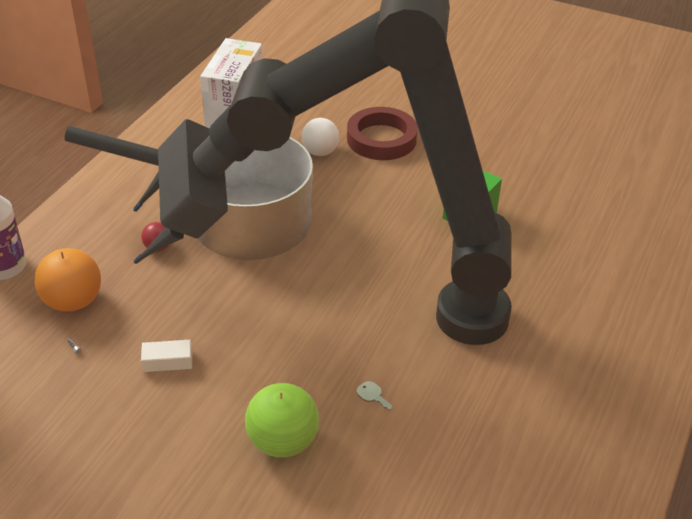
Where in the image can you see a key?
(372,393)

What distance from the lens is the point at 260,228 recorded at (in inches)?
51.76

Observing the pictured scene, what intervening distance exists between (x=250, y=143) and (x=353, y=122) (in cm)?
48.7

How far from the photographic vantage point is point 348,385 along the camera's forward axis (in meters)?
1.192

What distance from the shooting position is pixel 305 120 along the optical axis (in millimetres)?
1594

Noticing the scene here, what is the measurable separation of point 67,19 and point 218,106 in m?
1.217

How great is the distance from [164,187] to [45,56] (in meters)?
1.596

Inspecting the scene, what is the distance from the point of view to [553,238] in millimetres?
1392

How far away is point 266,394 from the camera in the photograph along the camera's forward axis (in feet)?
3.566

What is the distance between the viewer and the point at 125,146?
135.2cm

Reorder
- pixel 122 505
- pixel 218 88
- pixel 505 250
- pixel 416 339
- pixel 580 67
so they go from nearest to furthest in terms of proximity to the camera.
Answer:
pixel 122 505, pixel 505 250, pixel 416 339, pixel 218 88, pixel 580 67

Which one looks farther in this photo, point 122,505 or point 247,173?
point 247,173

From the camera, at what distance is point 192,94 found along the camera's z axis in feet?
5.392

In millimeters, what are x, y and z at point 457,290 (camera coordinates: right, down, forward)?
(135, 37, 1225)

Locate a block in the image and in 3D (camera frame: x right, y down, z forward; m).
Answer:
(166,355), at (-0.212, 0.114, 1.193)

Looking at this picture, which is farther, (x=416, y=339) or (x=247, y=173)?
(x=247, y=173)

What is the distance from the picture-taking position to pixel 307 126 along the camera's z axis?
1496 millimetres

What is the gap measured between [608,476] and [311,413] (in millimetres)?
333

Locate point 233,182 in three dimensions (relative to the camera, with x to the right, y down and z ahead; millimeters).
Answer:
(-163, -112, 1458)
